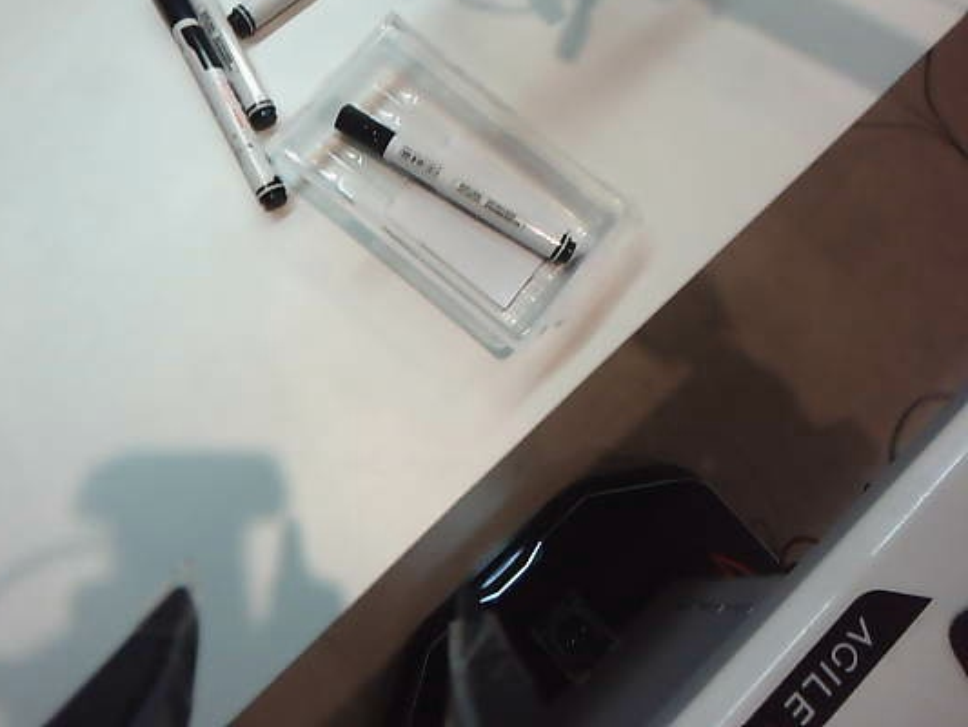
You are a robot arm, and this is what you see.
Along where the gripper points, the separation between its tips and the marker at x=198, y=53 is 39 cm.
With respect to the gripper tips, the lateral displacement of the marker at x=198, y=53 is 10 cm left.
